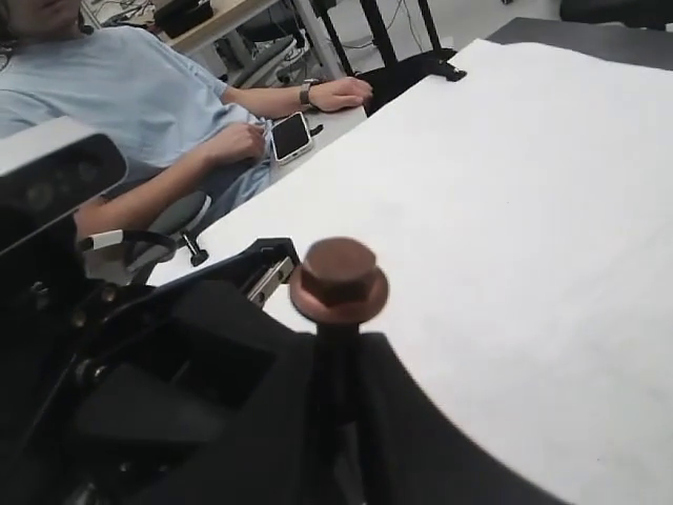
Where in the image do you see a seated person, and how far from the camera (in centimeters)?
(158, 116), 105.0 centimeters

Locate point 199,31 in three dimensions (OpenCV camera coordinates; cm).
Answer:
(-42.0, -59.7, 157.4)

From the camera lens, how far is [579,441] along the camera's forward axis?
29.4 cm

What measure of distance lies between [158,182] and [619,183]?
77.1 centimetres

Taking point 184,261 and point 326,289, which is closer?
point 326,289

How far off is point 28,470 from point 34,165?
8.8 centimetres

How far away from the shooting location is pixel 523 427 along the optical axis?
313 mm

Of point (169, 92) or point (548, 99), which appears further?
point (169, 92)

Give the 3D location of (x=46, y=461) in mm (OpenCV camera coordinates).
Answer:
(-81, 65, 144)

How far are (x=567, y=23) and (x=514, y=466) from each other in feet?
1.86

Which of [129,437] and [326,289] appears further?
[129,437]

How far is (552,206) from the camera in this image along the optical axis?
0.44 m

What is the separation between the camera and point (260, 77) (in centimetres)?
134.5

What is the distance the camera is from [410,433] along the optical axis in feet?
0.25

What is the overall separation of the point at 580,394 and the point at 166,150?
2.984ft

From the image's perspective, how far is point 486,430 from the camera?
12.62 inches

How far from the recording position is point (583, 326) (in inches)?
13.58

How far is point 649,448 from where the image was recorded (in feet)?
0.91
